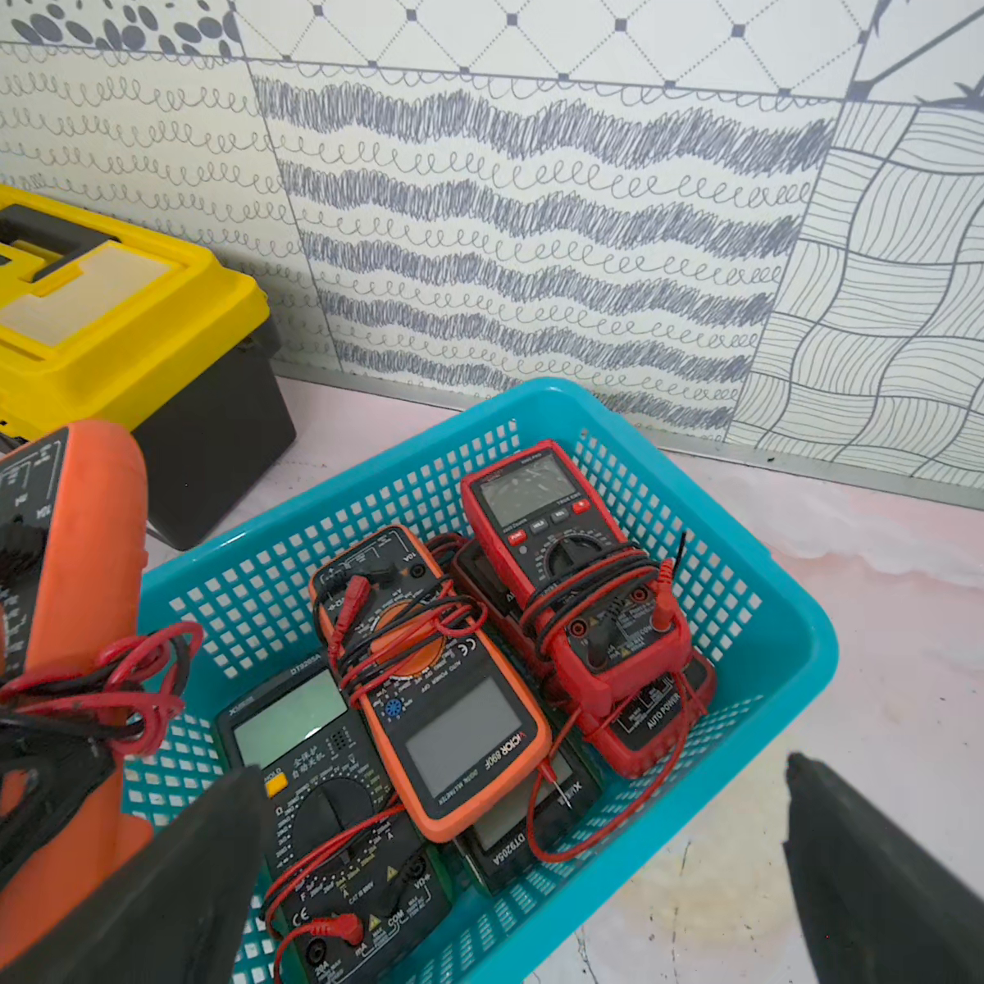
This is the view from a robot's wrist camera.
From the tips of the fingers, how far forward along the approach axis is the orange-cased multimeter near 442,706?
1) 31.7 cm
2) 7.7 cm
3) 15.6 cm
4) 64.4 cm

3) 15.6 cm

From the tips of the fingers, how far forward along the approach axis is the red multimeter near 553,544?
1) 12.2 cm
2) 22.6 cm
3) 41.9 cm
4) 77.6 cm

2) 22.6 cm

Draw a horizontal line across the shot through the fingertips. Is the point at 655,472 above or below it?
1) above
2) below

1) above

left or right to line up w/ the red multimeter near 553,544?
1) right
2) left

1) right

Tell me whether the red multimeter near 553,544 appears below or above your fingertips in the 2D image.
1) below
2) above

2) above

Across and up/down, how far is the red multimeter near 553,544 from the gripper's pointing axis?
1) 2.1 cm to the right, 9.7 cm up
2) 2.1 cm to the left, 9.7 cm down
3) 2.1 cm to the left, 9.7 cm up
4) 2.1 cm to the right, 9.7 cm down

4) 2.1 cm to the right, 9.7 cm down

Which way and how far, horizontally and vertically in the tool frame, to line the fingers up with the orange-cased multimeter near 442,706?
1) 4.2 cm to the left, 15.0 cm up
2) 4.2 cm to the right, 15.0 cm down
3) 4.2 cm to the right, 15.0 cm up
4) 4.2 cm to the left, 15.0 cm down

4) 4.2 cm to the left, 15.0 cm down

